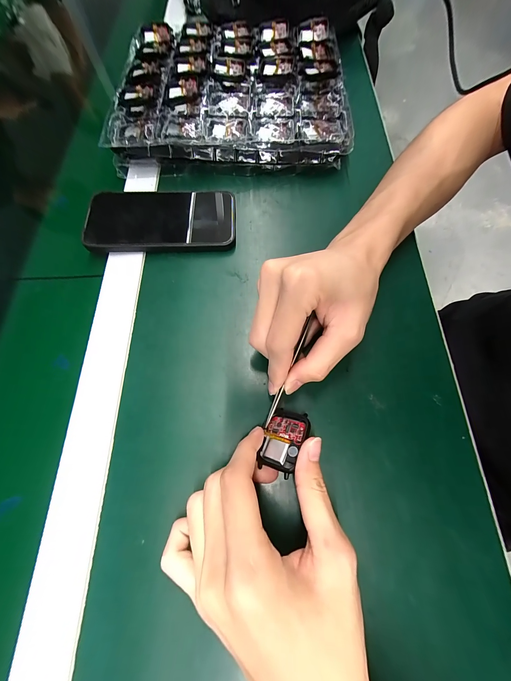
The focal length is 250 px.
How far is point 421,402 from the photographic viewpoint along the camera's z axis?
21.2 centimetres

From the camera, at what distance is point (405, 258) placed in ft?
0.83

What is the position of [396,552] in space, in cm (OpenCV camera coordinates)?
(10.1, 15.2, 17.7)

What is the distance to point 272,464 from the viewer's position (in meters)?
0.18

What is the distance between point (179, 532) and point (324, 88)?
1.604 feet

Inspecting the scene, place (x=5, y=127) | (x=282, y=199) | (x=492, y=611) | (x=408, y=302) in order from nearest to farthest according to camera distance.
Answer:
(x=492, y=611)
(x=408, y=302)
(x=282, y=199)
(x=5, y=127)

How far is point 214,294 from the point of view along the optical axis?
0.823 feet

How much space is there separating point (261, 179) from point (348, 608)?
1.284ft

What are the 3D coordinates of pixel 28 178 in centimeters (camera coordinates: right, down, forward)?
(-98.8, -70.6, 107.0)

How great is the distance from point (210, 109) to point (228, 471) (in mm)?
383

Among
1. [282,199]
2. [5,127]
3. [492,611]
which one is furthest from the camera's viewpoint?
[5,127]

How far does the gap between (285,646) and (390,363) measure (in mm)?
198

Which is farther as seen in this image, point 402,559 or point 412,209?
point 412,209

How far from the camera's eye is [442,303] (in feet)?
3.39

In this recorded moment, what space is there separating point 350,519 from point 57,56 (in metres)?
2.85

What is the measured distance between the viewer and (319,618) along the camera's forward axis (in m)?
0.12

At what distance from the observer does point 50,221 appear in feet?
3.96

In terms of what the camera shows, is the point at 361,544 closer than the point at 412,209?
Yes

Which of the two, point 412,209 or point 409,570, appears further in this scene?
point 412,209

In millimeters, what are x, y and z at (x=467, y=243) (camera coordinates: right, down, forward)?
(1003, -458, 1165)

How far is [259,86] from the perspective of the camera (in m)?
0.31

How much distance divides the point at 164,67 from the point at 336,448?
0.51 metres

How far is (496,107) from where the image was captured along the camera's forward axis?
24.9 cm
